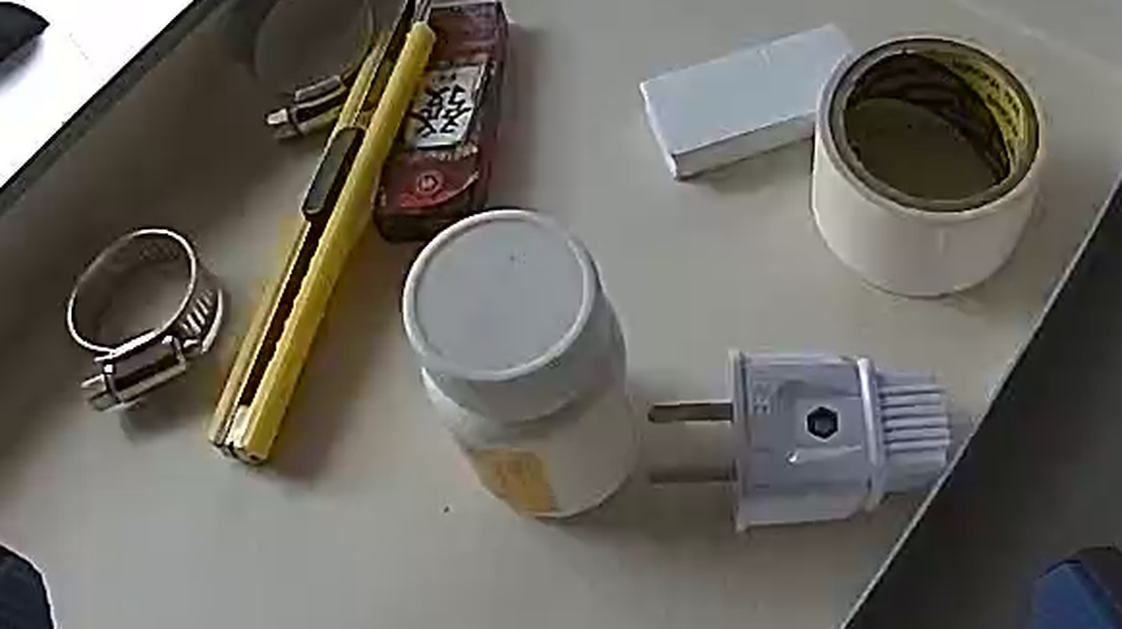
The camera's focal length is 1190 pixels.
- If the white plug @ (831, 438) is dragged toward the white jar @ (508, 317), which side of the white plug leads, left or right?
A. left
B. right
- A
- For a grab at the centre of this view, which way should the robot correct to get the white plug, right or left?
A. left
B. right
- B
